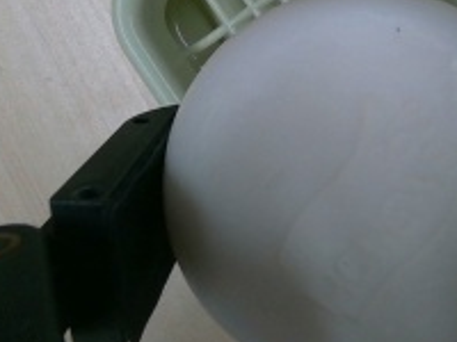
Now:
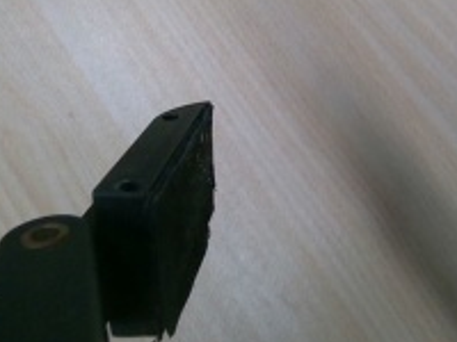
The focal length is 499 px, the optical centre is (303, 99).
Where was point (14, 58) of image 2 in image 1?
out of view
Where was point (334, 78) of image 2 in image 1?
out of view
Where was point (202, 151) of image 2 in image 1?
on the gripper
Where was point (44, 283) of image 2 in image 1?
on the gripper
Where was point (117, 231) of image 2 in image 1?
on the gripper
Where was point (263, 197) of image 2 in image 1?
out of view
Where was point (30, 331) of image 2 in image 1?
on the gripper
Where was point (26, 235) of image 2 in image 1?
on the gripper
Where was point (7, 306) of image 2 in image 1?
on the gripper
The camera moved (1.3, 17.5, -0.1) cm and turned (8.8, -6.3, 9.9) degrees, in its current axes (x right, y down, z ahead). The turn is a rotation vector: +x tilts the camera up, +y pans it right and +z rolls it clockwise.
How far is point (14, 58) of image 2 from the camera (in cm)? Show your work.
Same point in image 1: out of view, so can't triangulate
Depth ≈ 16.7 cm
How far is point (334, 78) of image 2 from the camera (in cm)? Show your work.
Same point in image 1: out of view, so can't triangulate
Depth ≈ 15.2 cm
